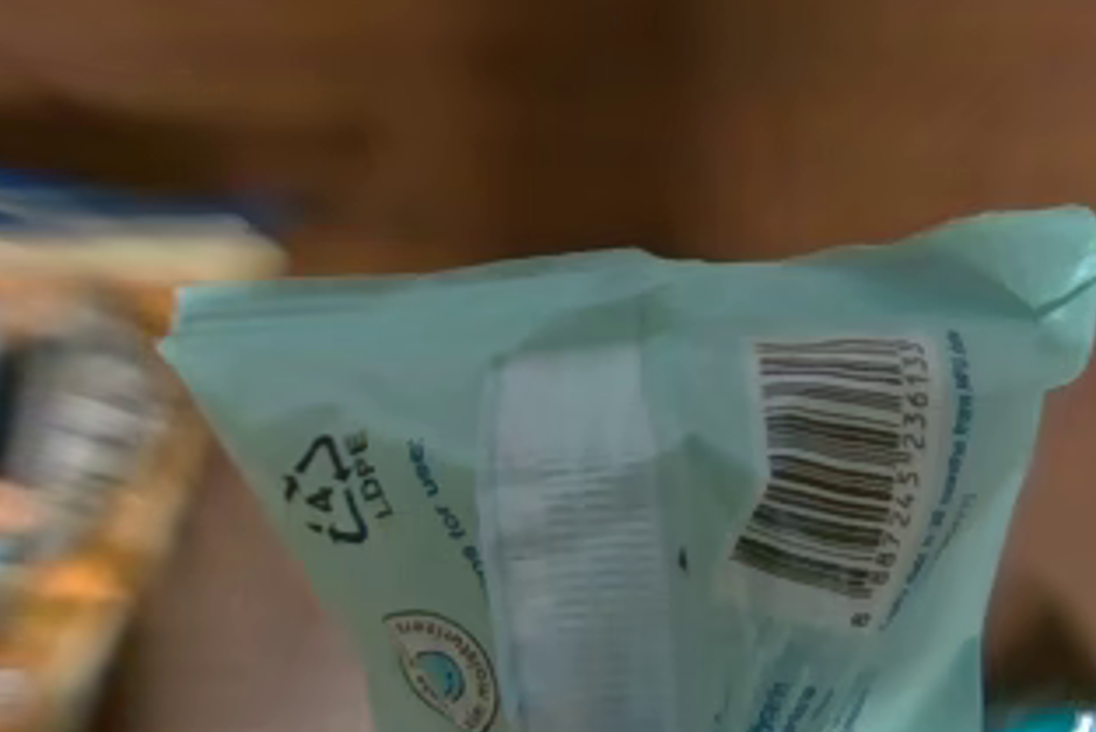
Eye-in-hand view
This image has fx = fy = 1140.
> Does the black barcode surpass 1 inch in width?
No.
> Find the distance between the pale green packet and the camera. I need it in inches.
4 inches.
